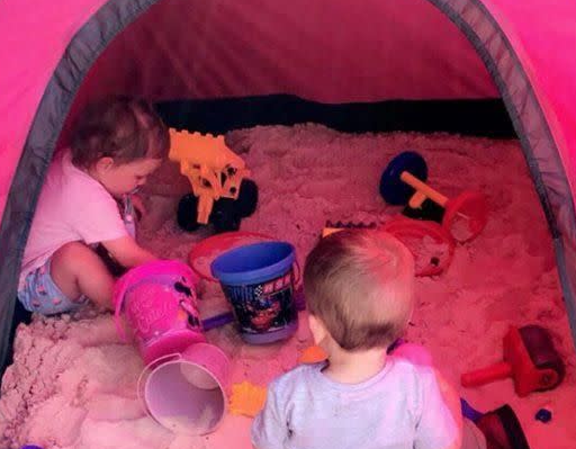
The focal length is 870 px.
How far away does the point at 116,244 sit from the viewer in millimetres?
1697

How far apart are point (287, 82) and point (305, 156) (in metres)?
0.21

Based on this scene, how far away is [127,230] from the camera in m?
1.83

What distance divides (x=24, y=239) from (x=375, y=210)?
92 centimetres

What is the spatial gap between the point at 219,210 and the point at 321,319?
0.87 meters

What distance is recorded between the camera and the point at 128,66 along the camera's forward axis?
84.9 inches

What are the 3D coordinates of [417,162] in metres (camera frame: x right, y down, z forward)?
(0.30, -0.14, 2.03)

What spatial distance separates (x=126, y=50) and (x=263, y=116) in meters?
0.39

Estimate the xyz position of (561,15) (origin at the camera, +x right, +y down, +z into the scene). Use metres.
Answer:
(0.39, -0.30, 1.24)

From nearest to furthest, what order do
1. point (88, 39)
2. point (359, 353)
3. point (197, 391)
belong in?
point (359, 353) → point (88, 39) → point (197, 391)

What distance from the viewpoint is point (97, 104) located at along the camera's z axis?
1.67 metres

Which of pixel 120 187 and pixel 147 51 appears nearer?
pixel 120 187

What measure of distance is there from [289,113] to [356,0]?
0.35 m

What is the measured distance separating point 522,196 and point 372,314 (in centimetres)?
107

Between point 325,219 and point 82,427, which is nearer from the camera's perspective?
point 82,427

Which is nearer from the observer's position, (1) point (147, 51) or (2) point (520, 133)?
(2) point (520, 133)

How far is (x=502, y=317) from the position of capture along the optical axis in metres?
1.69

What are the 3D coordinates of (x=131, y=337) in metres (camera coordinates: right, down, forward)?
(-0.30, 0.22, 1.68)

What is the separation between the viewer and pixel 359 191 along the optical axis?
80.9 inches

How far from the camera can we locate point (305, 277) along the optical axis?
1.07 meters

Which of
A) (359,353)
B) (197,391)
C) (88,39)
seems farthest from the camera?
(197,391)

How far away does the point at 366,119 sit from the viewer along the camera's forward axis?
7.32 feet

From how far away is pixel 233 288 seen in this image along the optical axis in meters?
1.53
